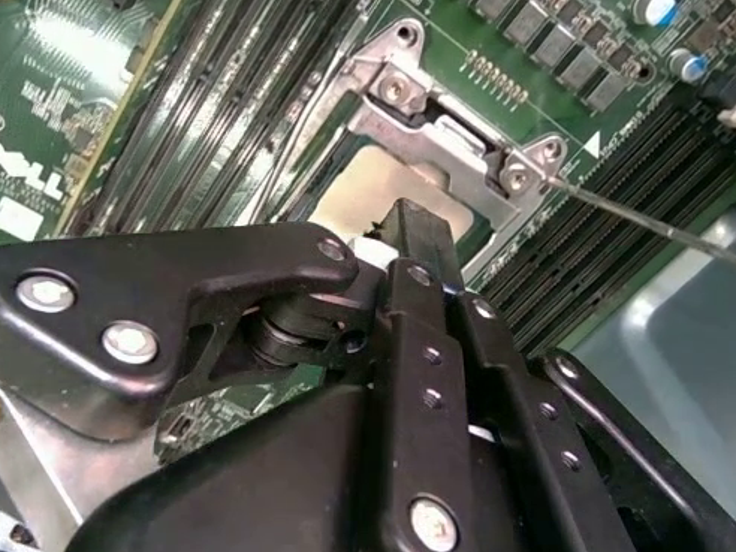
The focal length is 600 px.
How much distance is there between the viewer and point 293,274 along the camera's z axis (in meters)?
0.102

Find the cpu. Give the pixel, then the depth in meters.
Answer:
[368, 195], 0.177 meters

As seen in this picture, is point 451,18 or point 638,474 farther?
point 451,18

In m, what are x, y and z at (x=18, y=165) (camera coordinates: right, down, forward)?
(-0.105, -0.033, 0.177)

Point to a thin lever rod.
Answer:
(654, 228)

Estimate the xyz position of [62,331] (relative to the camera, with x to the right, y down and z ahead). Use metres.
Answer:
(-0.034, 0.006, 0.066)

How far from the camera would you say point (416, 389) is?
83 millimetres

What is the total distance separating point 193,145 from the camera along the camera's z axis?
0.566 feet

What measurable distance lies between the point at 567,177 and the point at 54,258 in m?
0.153

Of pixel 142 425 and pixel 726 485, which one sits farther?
pixel 726 485

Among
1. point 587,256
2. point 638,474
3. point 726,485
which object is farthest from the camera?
point 587,256

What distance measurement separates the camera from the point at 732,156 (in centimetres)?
17.8

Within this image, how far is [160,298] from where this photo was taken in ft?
0.258

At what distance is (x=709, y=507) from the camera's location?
0.097m

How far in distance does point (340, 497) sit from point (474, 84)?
5.21 inches

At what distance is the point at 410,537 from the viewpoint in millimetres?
59

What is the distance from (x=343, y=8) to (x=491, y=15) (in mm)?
39

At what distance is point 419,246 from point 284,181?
5.7cm

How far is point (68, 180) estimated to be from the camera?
18.0 cm
